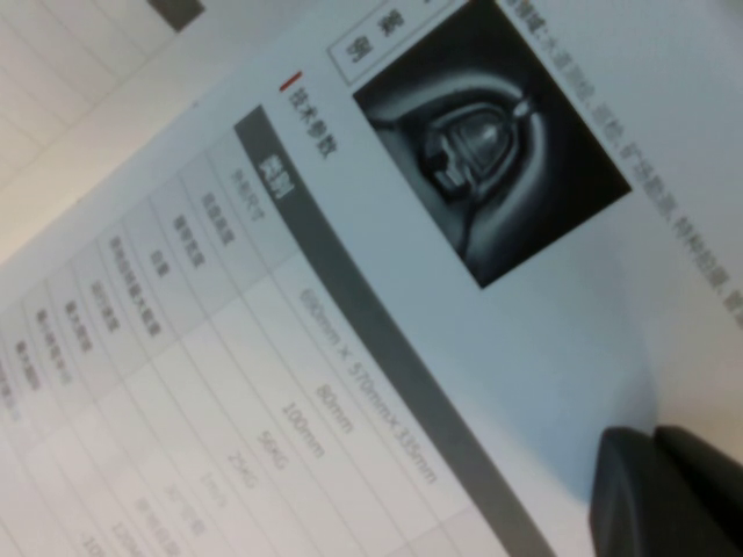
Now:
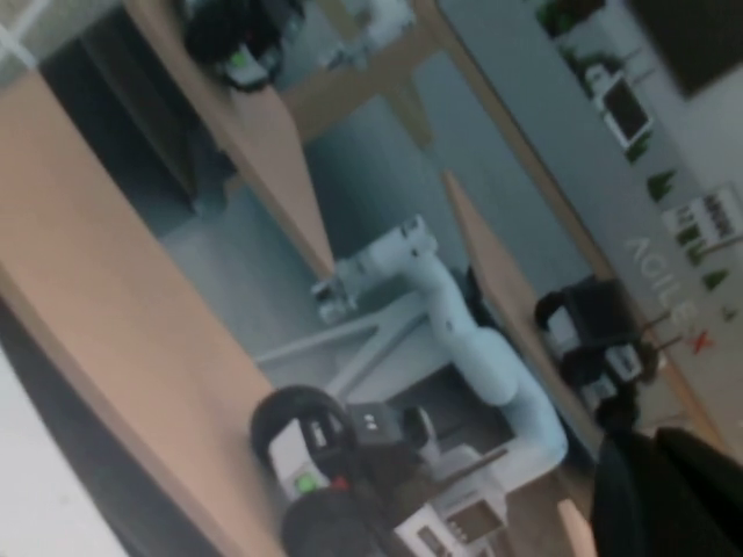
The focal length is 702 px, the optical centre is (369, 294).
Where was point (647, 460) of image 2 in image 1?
on the gripper
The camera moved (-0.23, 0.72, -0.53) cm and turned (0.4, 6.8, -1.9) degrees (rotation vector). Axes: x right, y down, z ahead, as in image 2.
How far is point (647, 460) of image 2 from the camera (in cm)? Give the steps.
In image 1: it moves with the camera, so can't triangulate
Estimated depth ≈ 10.2 cm
